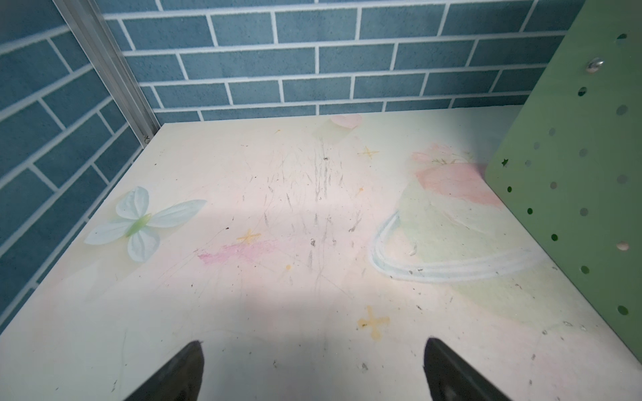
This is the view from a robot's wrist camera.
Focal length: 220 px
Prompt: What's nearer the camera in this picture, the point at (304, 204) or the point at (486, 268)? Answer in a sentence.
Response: It looks like the point at (486, 268) is nearer.

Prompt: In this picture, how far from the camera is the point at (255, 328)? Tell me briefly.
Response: Estimated at 17.3 centimetres.

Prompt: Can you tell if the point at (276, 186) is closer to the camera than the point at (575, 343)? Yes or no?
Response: no

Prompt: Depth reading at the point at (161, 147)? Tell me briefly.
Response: Maybe 35.1 centimetres.

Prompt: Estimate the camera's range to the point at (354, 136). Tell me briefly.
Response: Approximately 34.7 centimetres.

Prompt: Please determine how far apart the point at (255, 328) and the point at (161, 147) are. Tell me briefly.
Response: approx 31.9 centimetres

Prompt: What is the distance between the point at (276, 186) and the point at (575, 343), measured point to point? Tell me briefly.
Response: Looks like 28.7 centimetres.

